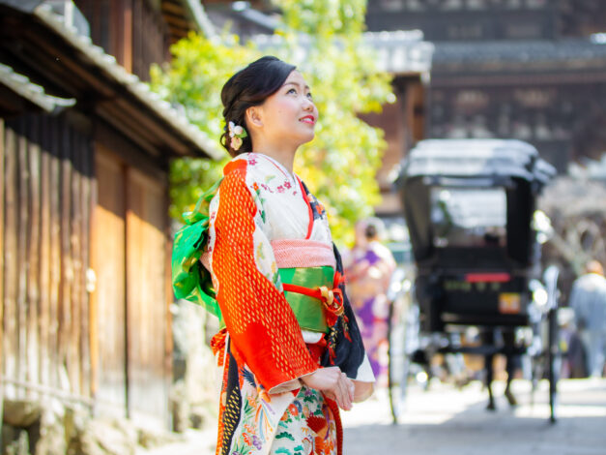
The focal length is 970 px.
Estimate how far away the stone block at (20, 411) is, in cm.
644.5
